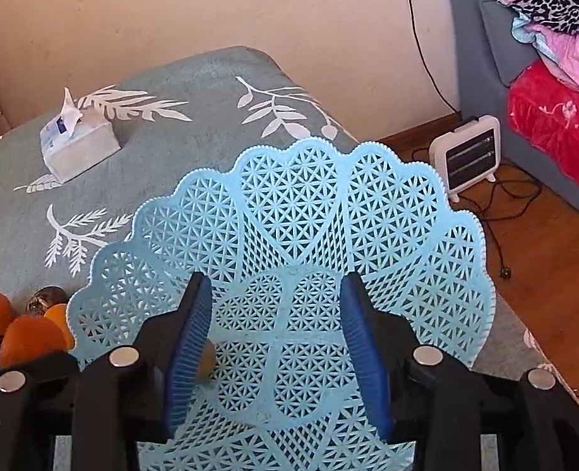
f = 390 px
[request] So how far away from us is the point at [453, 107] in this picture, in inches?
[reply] The depth is 60.0 in.
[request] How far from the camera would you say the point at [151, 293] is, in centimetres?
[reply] Its depth is about 23.2 cm.
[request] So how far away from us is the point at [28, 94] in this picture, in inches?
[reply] That's 40.3 in.
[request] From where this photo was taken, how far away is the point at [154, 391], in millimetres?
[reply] That's 74 mm.
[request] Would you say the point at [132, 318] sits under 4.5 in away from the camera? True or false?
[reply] False
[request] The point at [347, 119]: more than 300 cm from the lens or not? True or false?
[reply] False
